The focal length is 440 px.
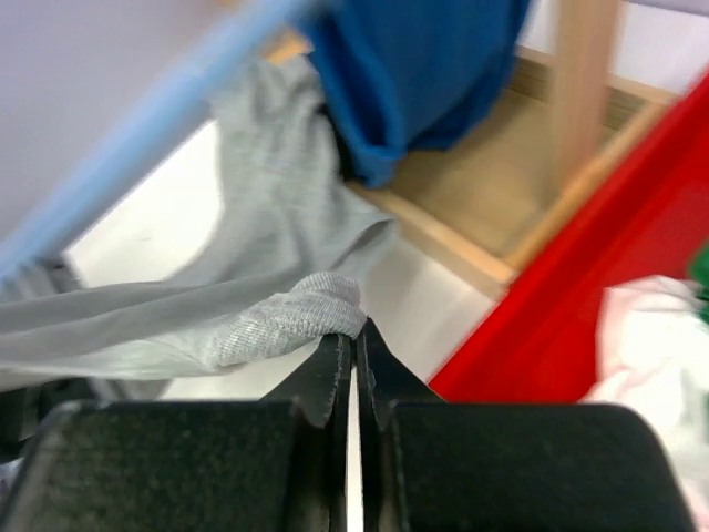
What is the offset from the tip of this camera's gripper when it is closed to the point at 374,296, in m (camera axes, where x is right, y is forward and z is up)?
(0.018, 0.279, -0.006)

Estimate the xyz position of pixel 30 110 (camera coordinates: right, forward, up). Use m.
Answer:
(-0.413, 0.539, 0.202)

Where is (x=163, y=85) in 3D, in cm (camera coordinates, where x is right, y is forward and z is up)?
(-28.7, 63.1, 27.1)

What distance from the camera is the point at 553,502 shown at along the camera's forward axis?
0.097ft

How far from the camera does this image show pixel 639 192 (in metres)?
0.36

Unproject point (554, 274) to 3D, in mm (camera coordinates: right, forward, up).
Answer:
(144, 318, -3)

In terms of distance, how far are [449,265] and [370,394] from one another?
0.33 metres

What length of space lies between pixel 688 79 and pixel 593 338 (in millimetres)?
306

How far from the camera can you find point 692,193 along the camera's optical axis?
377 millimetres

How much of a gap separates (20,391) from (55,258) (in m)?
0.37

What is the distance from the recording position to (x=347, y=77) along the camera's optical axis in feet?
0.74

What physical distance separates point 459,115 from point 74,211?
22.30 inches

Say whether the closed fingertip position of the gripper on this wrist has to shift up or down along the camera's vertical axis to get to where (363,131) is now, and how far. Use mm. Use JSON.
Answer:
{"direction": "up", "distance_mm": 99}

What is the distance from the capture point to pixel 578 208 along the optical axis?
355 mm

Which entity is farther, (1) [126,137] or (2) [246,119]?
(1) [126,137]

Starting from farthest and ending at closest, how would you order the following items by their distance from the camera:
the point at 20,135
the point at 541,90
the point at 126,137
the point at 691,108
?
the point at 126,137 > the point at 20,135 > the point at 541,90 > the point at 691,108

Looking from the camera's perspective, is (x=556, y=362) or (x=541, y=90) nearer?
(x=556, y=362)

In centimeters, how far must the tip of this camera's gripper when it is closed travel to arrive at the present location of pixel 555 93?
22.5

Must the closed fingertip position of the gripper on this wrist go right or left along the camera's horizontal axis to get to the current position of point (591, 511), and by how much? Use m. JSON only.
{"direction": "right", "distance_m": 0.018}

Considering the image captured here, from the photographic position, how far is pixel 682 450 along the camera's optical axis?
10.59 inches

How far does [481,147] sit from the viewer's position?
0.47m

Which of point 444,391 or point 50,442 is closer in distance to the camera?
point 50,442

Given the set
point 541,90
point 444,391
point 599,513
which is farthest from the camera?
point 541,90

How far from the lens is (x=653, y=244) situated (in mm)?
367

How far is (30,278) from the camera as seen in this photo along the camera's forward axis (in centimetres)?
60.4

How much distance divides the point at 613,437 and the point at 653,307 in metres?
0.34

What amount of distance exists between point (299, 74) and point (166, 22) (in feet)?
0.72
